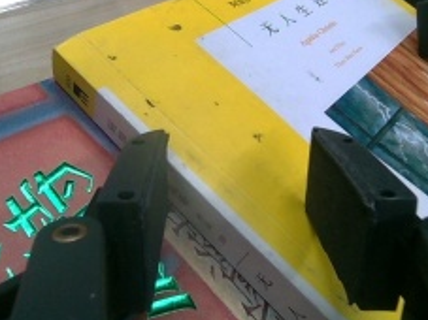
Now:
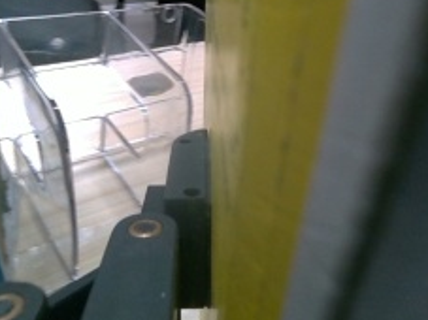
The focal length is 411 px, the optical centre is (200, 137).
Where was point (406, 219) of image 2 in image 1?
out of view
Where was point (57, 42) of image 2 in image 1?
out of view
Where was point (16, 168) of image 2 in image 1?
out of view
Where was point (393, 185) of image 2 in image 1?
out of view
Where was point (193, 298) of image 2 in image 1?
on the gripper
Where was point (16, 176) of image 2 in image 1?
out of view
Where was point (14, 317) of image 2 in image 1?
on the gripper
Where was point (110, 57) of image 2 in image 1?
out of view
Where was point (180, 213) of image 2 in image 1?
on the gripper
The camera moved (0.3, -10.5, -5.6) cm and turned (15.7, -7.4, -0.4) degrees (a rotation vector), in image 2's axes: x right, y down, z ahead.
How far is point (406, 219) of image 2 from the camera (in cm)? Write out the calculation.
Same point in image 1: out of view, so can't triangulate
Depth by eye ≈ 4.4 cm
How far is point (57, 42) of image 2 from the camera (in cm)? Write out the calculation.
Same point in image 1: out of view, so can't triangulate
Depth by eye ≈ 32.1 cm
